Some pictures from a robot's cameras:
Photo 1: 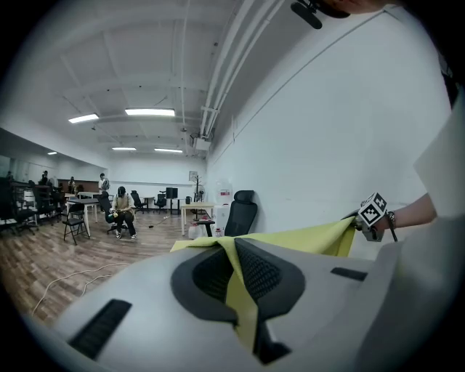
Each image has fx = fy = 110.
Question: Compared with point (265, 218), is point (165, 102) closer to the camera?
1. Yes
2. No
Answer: 2. No

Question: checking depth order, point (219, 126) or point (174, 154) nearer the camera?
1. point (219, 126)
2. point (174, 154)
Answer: 1. point (219, 126)

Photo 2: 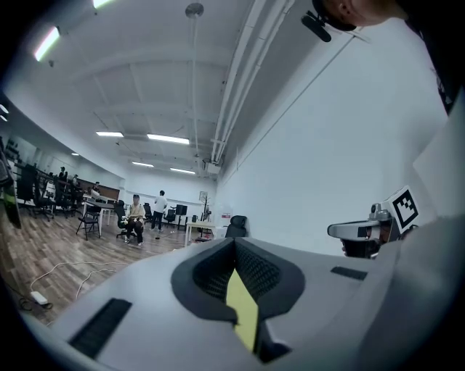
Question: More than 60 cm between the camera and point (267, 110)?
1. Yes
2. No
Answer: 1. Yes

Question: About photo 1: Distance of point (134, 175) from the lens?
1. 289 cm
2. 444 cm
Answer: 2. 444 cm

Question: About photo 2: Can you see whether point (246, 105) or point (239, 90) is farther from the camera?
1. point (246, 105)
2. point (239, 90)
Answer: 1. point (246, 105)

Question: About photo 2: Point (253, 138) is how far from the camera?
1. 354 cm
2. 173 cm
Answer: 2. 173 cm

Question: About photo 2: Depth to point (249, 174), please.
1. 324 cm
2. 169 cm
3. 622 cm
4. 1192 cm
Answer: 2. 169 cm

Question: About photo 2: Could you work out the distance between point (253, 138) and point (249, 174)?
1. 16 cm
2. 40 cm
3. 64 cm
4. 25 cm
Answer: 3. 64 cm

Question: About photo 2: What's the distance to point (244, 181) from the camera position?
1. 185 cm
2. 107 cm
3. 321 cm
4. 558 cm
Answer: 1. 185 cm

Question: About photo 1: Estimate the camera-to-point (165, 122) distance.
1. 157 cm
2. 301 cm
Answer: 2. 301 cm

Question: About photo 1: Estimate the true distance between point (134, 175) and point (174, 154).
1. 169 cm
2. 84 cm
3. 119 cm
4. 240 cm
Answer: 4. 240 cm

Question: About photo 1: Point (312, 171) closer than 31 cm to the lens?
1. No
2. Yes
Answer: 1. No

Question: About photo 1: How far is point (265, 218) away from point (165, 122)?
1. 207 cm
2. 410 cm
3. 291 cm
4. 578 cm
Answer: 2. 410 cm

